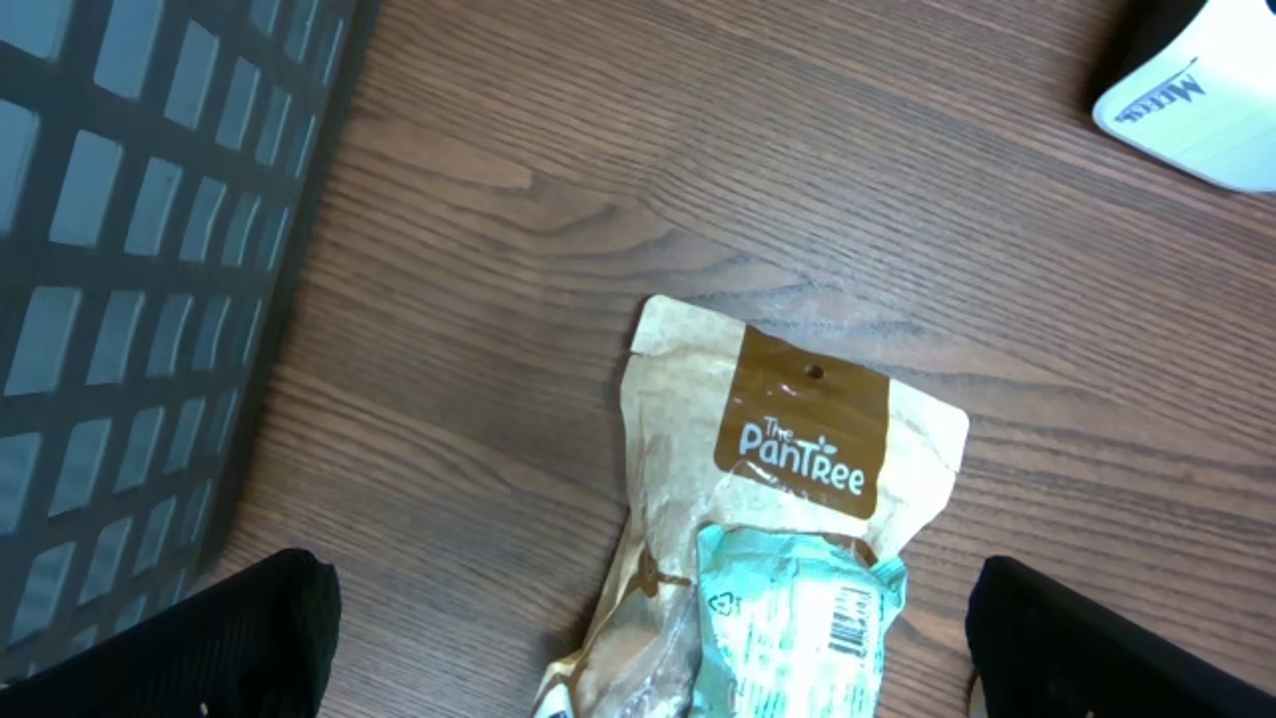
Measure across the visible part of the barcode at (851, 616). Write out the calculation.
Actual size ≈ 2.3 cm
Opposite edges: (844, 653), (858, 589)
Apparent size = √((858 - 844)² + (653 - 589)²) = 66 px
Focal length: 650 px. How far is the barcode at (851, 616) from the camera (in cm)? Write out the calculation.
Depth = focal length × actual size / apparent size = 650 × 2.3 / 66 = 22.7 cm
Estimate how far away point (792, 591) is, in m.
0.236
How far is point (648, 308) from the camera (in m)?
0.275
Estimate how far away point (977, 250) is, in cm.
28.7
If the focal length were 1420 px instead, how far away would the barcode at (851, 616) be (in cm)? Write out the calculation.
Depth = focal length × actual size / apparent size = 1420 × 2.3 / 66 = 49.5 cm
